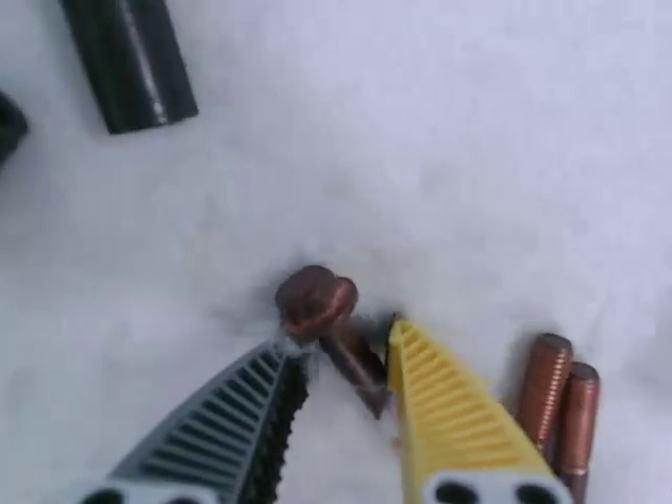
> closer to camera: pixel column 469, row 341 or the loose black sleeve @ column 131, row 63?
The loose black sleeve @ column 131, row 63.
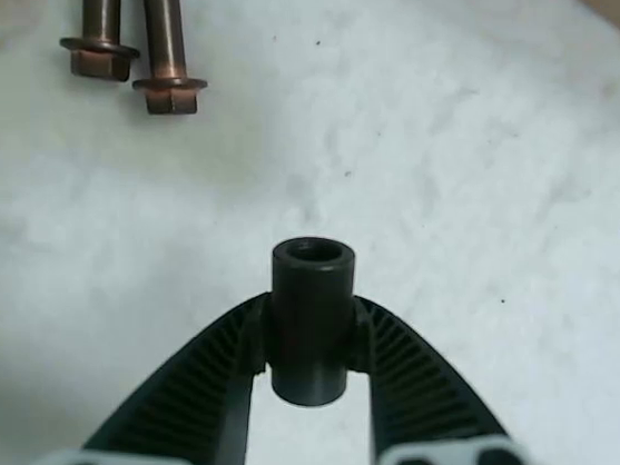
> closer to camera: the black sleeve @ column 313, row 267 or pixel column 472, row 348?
The black sleeve @ column 313, row 267.
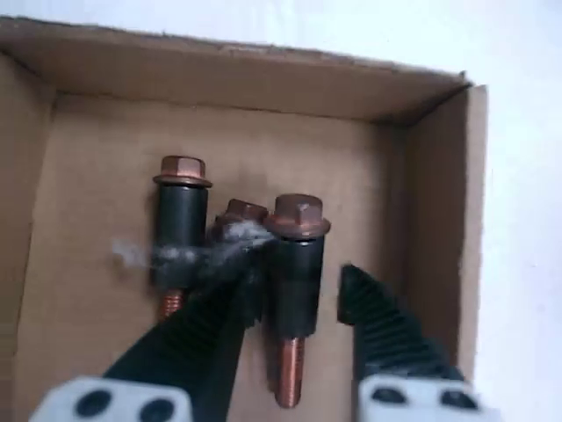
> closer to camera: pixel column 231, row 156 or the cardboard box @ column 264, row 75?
The cardboard box @ column 264, row 75.
